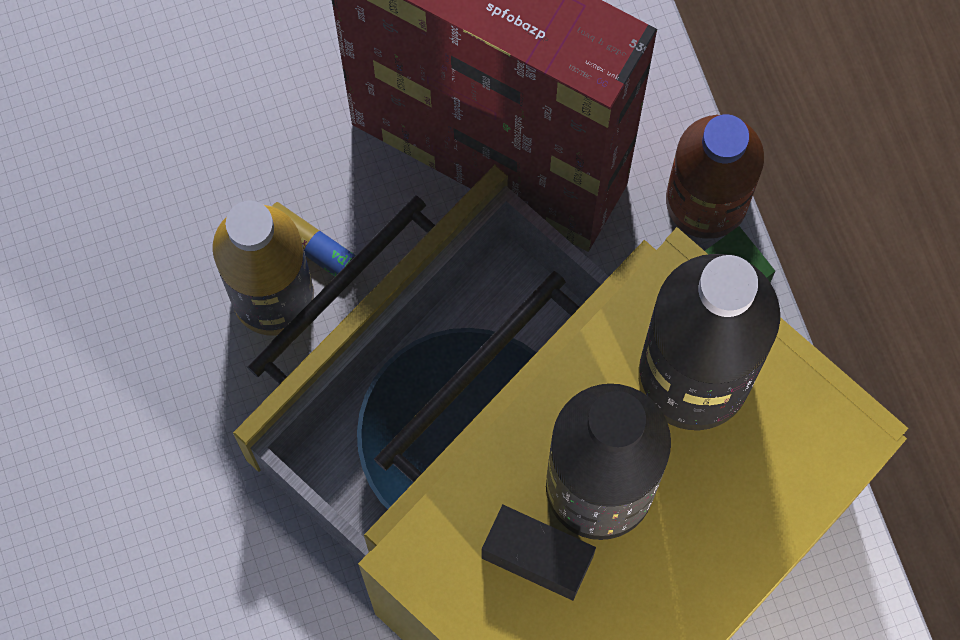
- What margin of depth does the bottle at (714, 176) have over the block at (537, 552)?
(A) 0.13 m
(B) 0.37 m
(C) 0.22 m
- C
- Along the viewing direction, how far away is point (765, 462)?
(A) 1.40 m
(B) 0.72 m
- A
- At what distance from the camera does point (378, 564) appear?
(A) 0.68 m
(B) 1.38 m
(C) 0.97 m
(D) 0.48 m
- B
- Guess how far point (600, 255) is from the lens.
(A) 1.01 m
(B) 1.67 m
- B
- Estimate the camera's range to point (252, 203).
(A) 2.60 m
(B) 1.49 m
- B
- What's the depth of point (297, 294) in this frame?
(A) 1.59 m
(B) 3.39 m
- A
- Point (760, 616) is how far from the camera?
(A) 1.60 m
(B) 2.48 m
- A
- What distance separates point (401, 176) from the camera?
(A) 1.68 m
(B) 0.90 m
- A
